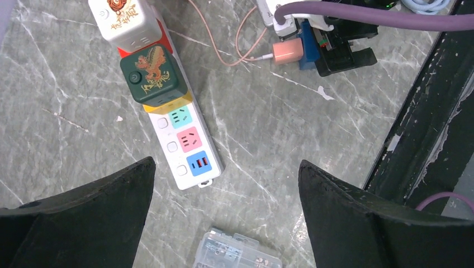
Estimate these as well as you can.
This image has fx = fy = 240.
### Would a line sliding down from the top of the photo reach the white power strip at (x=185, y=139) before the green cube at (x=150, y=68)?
No

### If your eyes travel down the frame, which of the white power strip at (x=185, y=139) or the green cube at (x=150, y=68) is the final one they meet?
The white power strip

